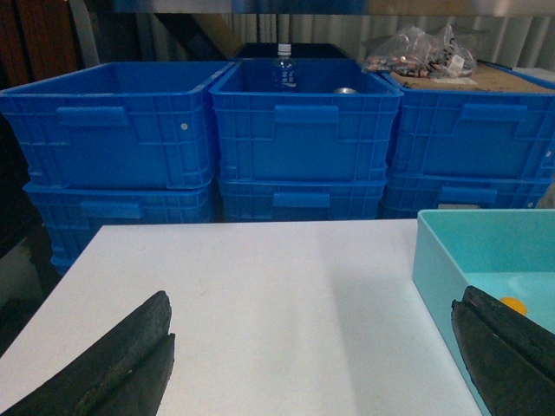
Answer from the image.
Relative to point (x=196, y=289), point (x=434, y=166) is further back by 8 inches.
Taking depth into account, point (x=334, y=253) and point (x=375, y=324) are 6 inches apart.
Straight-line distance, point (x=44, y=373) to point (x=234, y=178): 15 inches.
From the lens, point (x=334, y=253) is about 21 inches away.
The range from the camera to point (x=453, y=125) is 24 inches.
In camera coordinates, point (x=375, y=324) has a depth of 16 inches.
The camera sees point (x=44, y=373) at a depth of 14 inches.
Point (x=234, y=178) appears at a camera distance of 25 inches.
